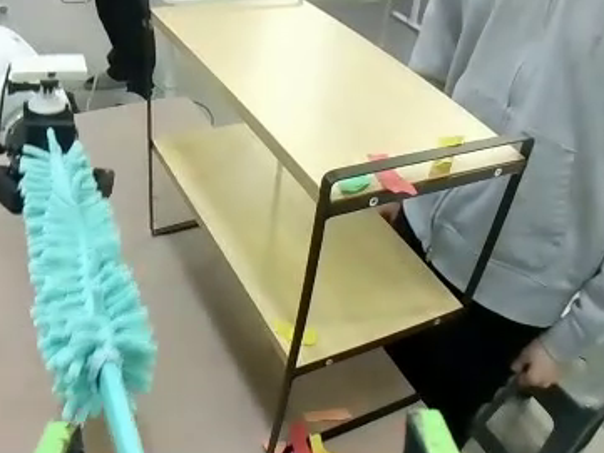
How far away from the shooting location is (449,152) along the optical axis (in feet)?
1.474

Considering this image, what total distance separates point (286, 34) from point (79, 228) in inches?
12.55

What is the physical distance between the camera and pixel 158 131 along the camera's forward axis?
1075mm

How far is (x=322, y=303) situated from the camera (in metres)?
0.580

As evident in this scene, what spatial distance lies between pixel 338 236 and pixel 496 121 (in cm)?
26.2

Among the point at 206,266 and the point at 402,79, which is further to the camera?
the point at 206,266

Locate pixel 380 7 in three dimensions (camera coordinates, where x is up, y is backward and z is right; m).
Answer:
(1.404, -3.711, 0.536)

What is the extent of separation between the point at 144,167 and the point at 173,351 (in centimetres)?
39.7

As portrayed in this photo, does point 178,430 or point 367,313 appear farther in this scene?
point 178,430

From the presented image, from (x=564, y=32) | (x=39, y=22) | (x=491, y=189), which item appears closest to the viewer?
(x=564, y=32)

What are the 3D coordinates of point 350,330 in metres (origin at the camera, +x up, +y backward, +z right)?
(-0.096, -0.559, 0.047)

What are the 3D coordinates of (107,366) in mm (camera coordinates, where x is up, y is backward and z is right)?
(-92, -371, -125)

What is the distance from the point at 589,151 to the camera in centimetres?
65.8

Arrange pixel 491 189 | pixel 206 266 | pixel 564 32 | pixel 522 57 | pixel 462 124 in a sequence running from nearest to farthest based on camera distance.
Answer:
pixel 462 124, pixel 564 32, pixel 522 57, pixel 491 189, pixel 206 266

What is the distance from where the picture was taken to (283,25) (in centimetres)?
64.6

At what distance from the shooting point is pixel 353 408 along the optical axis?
0.679 m

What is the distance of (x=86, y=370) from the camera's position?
375 mm

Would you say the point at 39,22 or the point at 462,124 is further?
the point at 39,22

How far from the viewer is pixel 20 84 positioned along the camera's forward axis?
56.6 cm

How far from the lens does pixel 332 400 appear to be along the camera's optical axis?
2.245 ft

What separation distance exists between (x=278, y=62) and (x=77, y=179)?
0.219m

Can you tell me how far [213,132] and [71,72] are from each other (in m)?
0.243

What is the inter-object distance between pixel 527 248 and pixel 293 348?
0.419 metres
